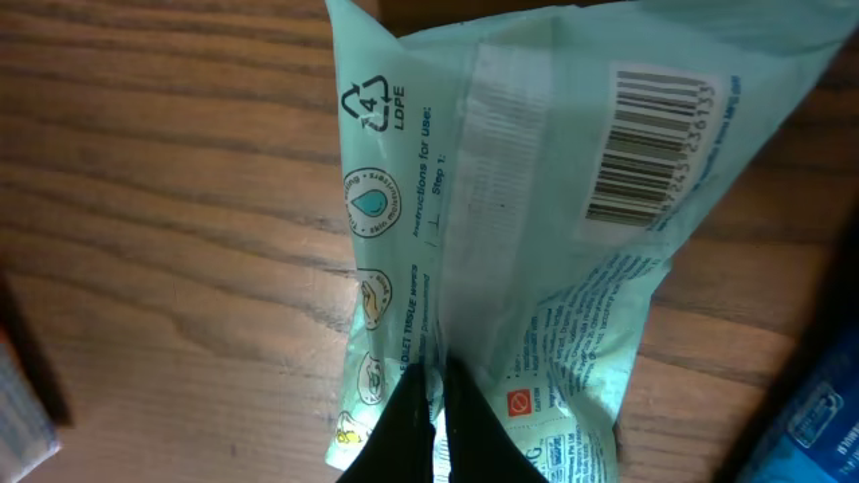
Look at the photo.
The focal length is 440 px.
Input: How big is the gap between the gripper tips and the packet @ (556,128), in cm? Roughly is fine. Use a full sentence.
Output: Measured at the fingertips, my distance to the packet @ (556,128) is 6 cm.
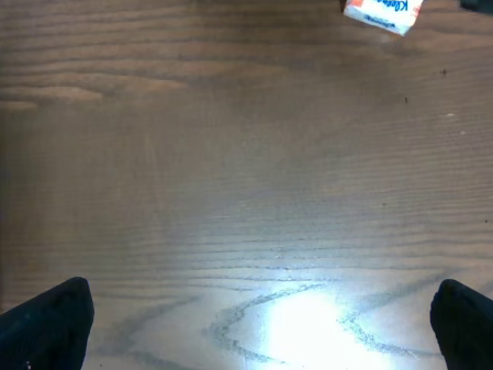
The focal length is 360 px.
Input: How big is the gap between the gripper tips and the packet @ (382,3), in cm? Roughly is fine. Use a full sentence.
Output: Measured at the fingertips, my distance to the packet @ (382,3) is 25 cm.
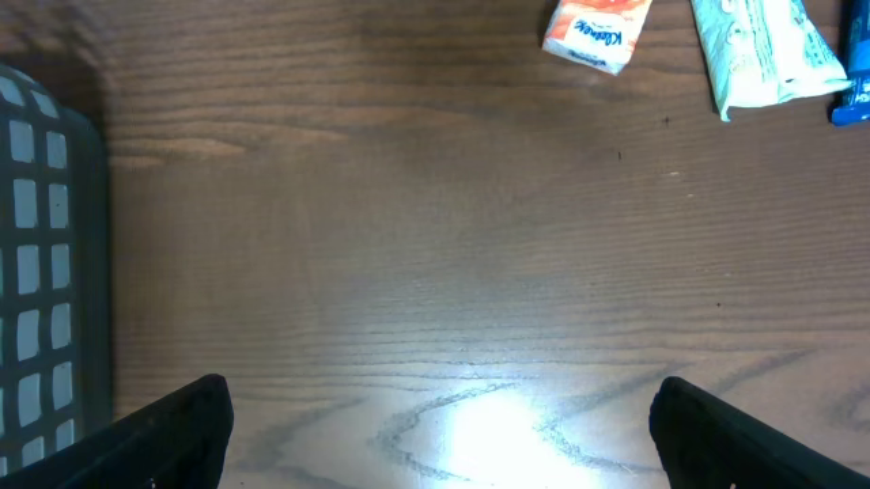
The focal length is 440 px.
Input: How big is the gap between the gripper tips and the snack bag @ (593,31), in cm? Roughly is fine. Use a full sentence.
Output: Measured at the fingertips, my distance to the snack bag @ (593,31) is 25 cm.
